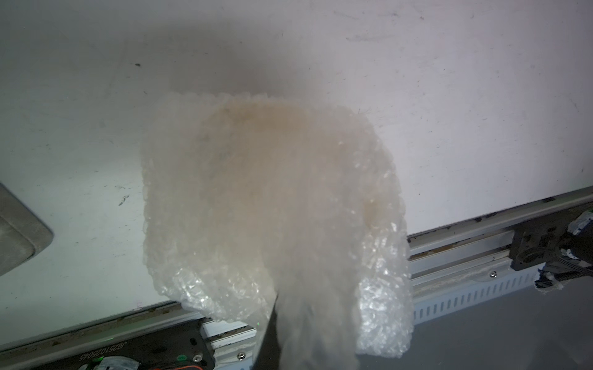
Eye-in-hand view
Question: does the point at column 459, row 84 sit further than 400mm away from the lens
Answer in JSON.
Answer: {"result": false}

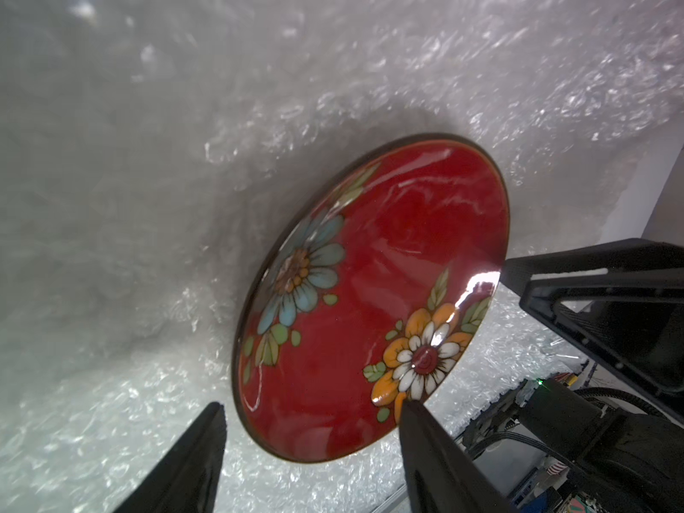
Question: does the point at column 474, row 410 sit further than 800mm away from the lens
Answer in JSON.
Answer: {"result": false}

